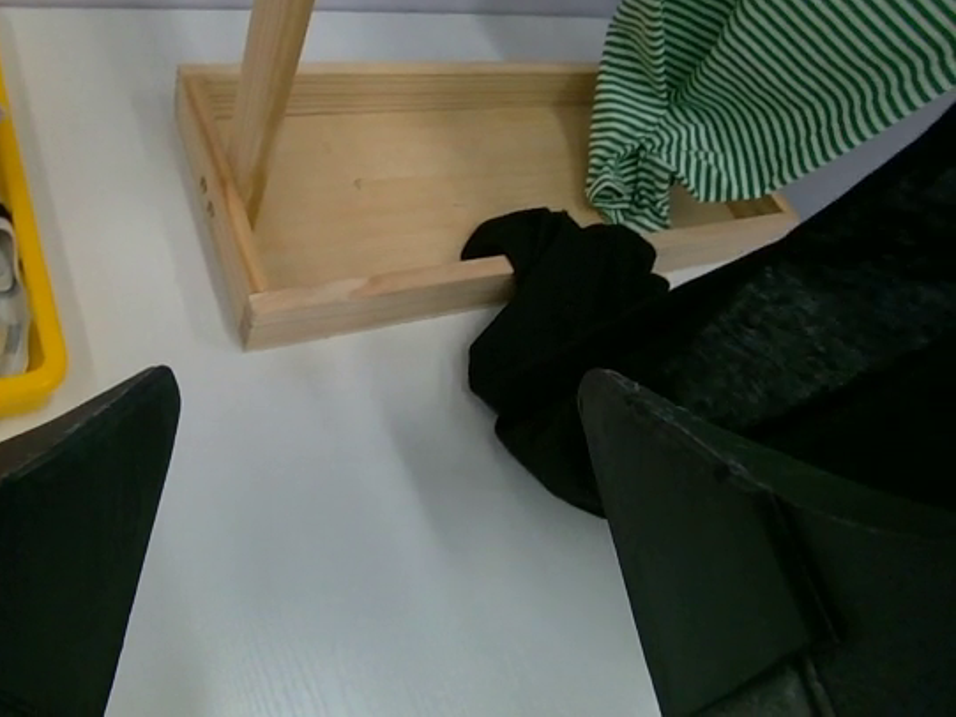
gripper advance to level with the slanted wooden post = 27.9 centimetres
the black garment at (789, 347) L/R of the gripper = right
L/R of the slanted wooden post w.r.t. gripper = left
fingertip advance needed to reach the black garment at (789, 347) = 8.6 centimetres
